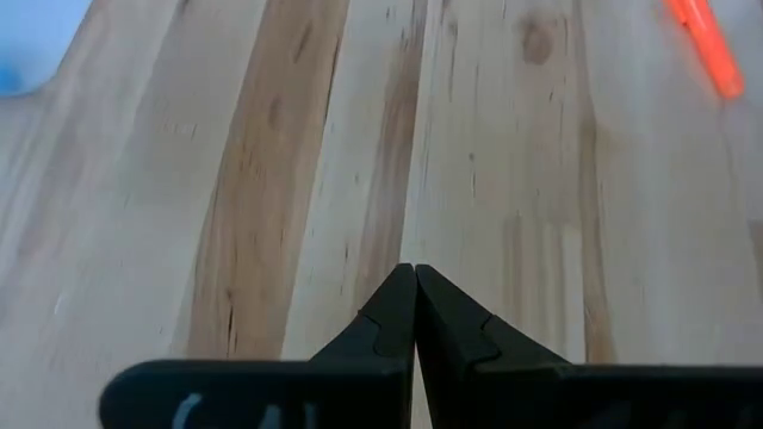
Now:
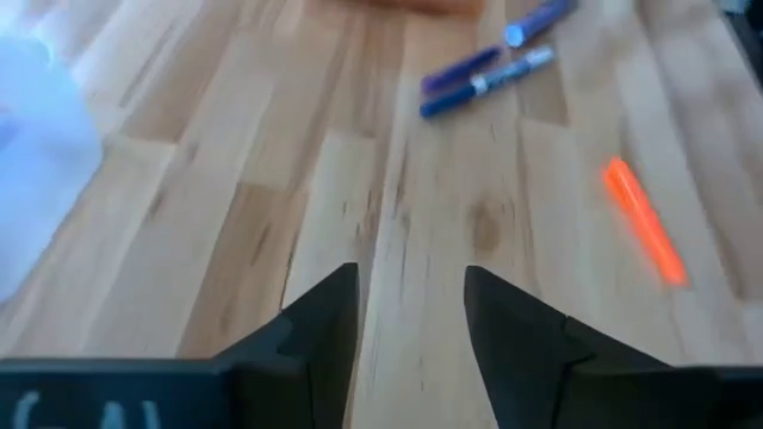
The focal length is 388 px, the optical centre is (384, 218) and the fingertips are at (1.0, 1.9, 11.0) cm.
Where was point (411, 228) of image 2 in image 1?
[459, 34]
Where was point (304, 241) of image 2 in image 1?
[348, 43]
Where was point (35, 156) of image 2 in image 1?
out of view
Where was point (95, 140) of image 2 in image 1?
out of view
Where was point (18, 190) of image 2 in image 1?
out of view
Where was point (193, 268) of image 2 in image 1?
[234, 68]
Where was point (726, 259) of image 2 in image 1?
out of view
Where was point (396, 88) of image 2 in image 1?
out of view
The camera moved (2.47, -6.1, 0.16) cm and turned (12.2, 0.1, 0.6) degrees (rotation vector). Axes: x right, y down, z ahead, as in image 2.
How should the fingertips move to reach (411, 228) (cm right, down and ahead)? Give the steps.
Same point in image 1: (459, 34)
Lens distortion: small
With the camera's turn undone = (459, 34) rotated by (-12.2, -0.1, -0.6) degrees = (452, 127)
Disparity in y = 127 - 228 = -101 px
Pixels from centre = 127 - 218 = -91 px
Depth = (focal length * move down - pixels from centre * move ahead) / disparity = (388 * (-6.1) - (-91) * 0.16) / (-101) = (-2366.8 - (-14.56)) / (-101) = -2352.24 / (-101) = 23.3 cm
Right of the camera = (x - centre x) * depth / focal length = (411 - 384) * 23.3 / 388 = 1.6 cm
Down from the camera = (y - centre y) * depth / focal length = (228 - 218) * 23.3 / 388 = 0.6 cm
From the fingertips = (right, down, depth) - fingertips = (1.6, 0.6, 23.3) - (1.0, 1.9, 11.0) = (0.6, -1.3, 12.3) cm
Between the fingers? no
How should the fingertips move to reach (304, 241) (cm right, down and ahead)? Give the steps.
Same point in image 1: (348, 43)
Lens distortion: small
With the camera's turn undone = (348, 43) rotated by (-12.2, -0.1, -0.6) degrees = (348, 135)
Disparity in y = 135 - 241 = -106 px
Pixels from centre = 135 - 218 = -83 px
Depth = (focal length * move down - pixels from centre * move ahead) / disparity = (388 * (-6.1) - (-83) * 0.16) / (-106) = (-2366.8 - (-13.28)) / (-106) = -2353.52 / (-106) = 22.2 cm
Right of the camera = (x - centre x) * depth / focal length = (304 - 384) * 22.2 / 388 = -4.6 cm
Down from the camera = (y - centre y) * depth / focal length = (241 - 218) * 22.2 / 388 = 1.3 cm
From the fingertips = (right, down, depth) - fingertips = (-4.6, 1.3, 22.2) - (1.0, 1.9, 11.0) = (-5.6, -0.6, 11.2) cm
Between the fingers? no
